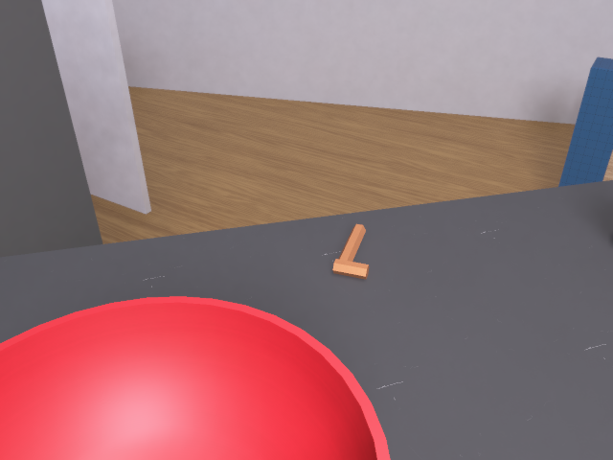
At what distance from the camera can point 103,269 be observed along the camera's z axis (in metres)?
0.277

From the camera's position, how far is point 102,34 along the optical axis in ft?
7.305

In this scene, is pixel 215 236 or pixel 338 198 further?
pixel 338 198

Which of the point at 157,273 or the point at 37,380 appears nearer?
the point at 37,380

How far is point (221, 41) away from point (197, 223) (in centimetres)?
179.9

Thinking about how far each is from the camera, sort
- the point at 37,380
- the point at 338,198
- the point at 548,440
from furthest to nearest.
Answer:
the point at 338,198, the point at 548,440, the point at 37,380

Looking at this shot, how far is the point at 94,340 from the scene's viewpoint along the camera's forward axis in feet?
0.586

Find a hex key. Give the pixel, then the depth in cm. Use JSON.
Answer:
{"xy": [349, 255], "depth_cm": 27.5}

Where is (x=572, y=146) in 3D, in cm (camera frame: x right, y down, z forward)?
(110.0, -34.7, 230.2)

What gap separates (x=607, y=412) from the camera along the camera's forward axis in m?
0.203

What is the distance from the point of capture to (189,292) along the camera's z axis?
262 millimetres

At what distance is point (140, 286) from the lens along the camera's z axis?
266 millimetres

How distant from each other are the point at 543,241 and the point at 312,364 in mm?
184

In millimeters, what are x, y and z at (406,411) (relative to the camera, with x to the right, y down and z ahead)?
(37, 66, 204)

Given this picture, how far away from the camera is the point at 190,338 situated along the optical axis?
18.4 centimetres

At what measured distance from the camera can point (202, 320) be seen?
18.1cm

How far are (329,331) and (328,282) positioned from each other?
3.4 centimetres

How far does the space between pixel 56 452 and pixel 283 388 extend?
0.073 m
